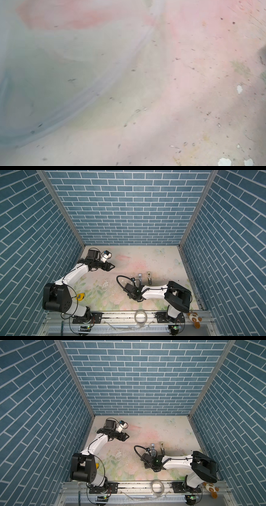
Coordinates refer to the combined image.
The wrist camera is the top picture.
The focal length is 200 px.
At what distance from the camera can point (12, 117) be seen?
9.63 inches

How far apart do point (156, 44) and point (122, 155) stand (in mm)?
137

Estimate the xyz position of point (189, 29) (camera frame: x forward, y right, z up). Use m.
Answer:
(0.285, 0.084, 0.073)

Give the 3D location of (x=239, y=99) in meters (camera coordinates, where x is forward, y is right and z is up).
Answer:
(0.267, 0.153, -0.023)

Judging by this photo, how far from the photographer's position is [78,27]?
0.893 feet

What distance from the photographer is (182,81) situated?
266 millimetres

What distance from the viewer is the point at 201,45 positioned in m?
0.281

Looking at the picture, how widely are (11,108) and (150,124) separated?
0.149 metres

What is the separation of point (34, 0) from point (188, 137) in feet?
0.817

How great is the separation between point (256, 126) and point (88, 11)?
0.271 metres

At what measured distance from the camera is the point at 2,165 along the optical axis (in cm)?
23.4

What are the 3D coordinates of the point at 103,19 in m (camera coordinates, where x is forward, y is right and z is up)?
(0.278, -0.036, 0.078)

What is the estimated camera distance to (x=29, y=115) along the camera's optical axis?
24.6cm

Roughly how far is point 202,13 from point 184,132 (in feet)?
0.554

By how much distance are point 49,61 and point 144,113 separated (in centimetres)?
12.5

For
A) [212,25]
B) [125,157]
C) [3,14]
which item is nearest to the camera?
[125,157]

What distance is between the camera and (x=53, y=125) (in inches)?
9.64

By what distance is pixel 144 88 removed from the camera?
261 millimetres

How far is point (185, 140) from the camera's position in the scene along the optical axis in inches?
9.84

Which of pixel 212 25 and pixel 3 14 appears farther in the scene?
pixel 212 25

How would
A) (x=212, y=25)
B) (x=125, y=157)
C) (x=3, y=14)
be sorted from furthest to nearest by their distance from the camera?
(x=212, y=25)
(x=3, y=14)
(x=125, y=157)

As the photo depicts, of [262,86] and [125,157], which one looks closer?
[125,157]

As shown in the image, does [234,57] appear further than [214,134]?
Yes
